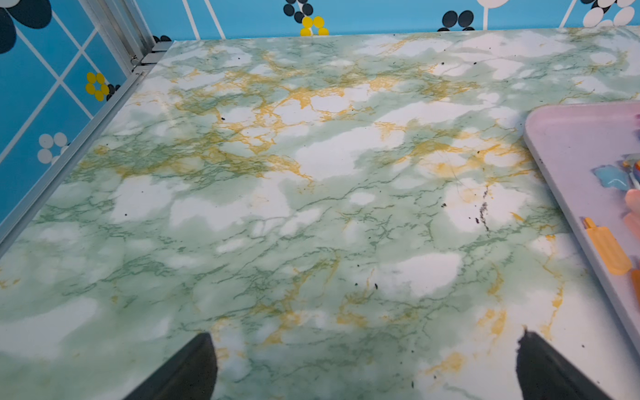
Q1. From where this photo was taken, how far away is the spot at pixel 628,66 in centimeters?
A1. 27.6 centimetres.

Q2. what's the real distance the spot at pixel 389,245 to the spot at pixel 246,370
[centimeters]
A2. Roughly 10.2 centimetres.

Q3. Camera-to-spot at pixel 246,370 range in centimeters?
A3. The spot at pixel 246,370 sits about 17.1 centimetres away.

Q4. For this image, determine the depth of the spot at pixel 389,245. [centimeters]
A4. 19.9 centimetres.

